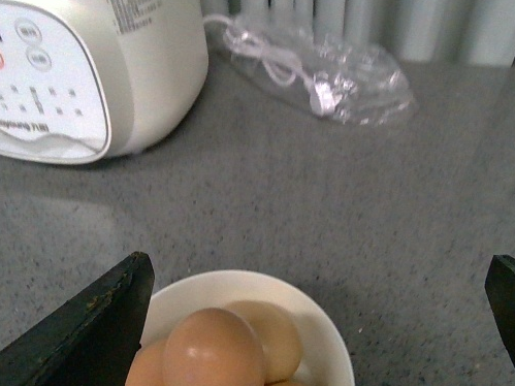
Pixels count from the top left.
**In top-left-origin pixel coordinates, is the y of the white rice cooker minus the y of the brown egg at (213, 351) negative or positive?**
negative

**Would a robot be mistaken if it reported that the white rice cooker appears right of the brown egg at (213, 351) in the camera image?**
yes

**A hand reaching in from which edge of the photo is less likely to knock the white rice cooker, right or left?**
right

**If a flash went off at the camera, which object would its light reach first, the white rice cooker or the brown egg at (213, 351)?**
the brown egg

